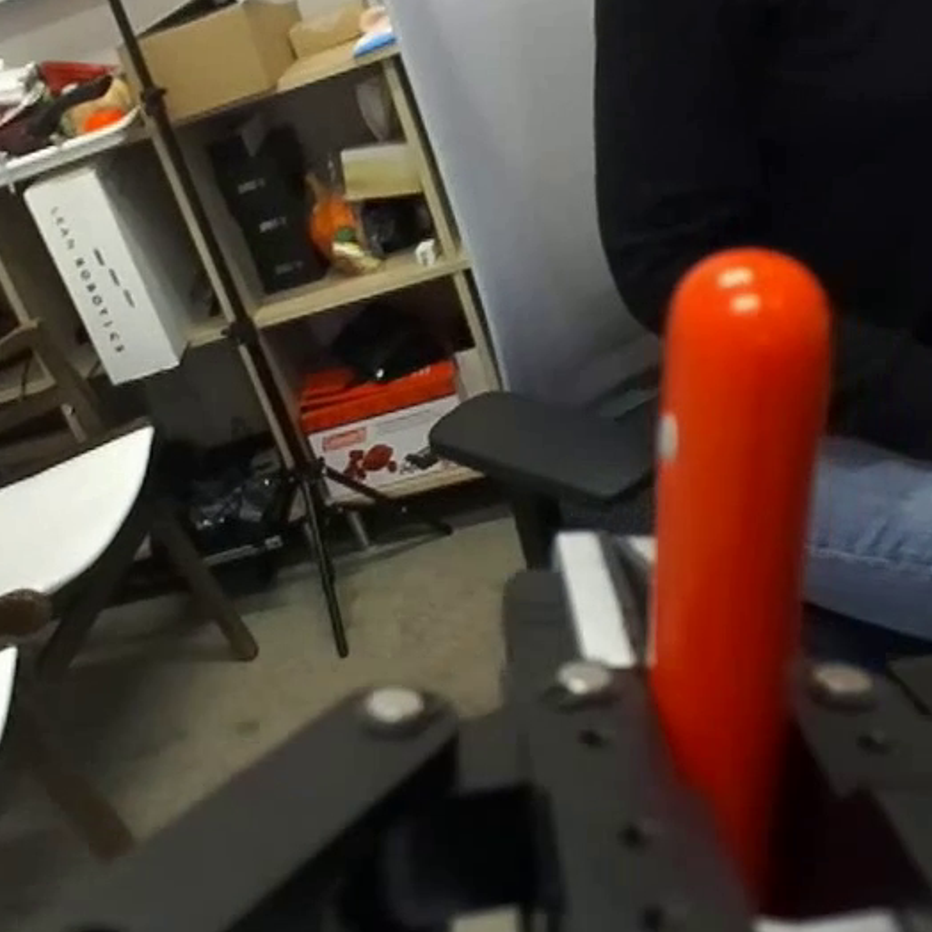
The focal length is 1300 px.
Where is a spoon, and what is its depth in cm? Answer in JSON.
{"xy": [739, 546], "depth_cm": 11.2}
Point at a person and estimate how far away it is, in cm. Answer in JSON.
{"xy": [872, 98], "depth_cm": 93.2}
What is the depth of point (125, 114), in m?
2.028
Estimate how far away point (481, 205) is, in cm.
122.2
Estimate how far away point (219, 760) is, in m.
2.029
